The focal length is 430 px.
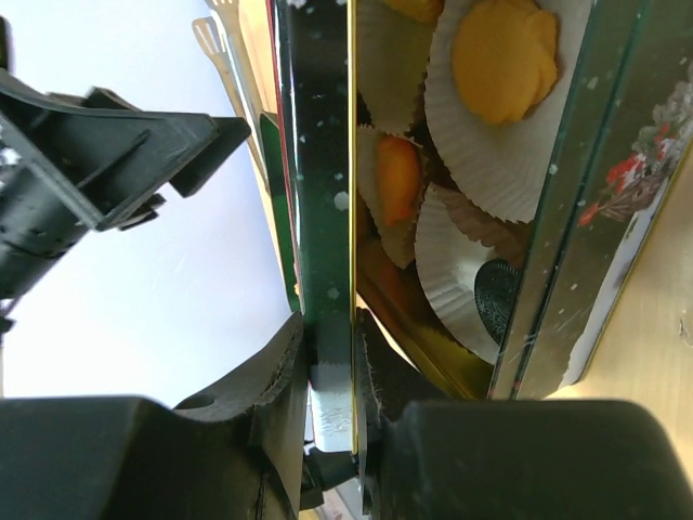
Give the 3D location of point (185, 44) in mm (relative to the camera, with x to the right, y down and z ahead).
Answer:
(-253, -340, 660)

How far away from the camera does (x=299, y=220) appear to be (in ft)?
0.35

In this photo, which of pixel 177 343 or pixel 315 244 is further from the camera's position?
pixel 177 343

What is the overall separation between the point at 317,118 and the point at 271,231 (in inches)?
26.50

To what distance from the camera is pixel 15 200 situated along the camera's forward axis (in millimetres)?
263

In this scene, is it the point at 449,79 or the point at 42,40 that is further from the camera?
the point at 42,40

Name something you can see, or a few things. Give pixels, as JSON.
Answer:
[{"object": "white pleated paper cup", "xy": [493, 152]}]

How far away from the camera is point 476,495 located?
0.097 ft

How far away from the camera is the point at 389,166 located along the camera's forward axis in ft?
0.74

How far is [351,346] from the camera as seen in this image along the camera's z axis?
12.3cm

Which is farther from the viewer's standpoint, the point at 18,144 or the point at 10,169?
the point at 10,169

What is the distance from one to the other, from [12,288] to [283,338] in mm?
282

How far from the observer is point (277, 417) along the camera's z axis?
7.0cm

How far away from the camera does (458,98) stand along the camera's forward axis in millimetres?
176

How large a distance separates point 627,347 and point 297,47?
154 mm

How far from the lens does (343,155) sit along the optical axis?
9.9 centimetres

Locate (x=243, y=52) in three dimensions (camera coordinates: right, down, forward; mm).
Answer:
(-124, -248, 501)

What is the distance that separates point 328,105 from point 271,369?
2.31 inches
